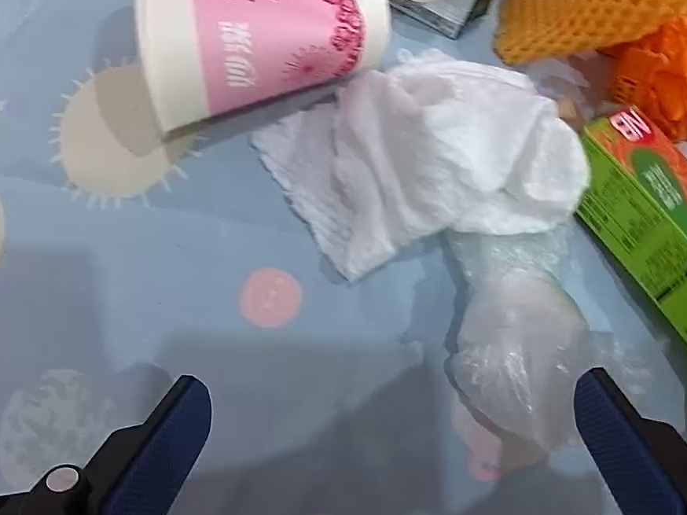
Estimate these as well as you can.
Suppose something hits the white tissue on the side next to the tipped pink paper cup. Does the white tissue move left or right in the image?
right
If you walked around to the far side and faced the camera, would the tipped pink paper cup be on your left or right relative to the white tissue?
right
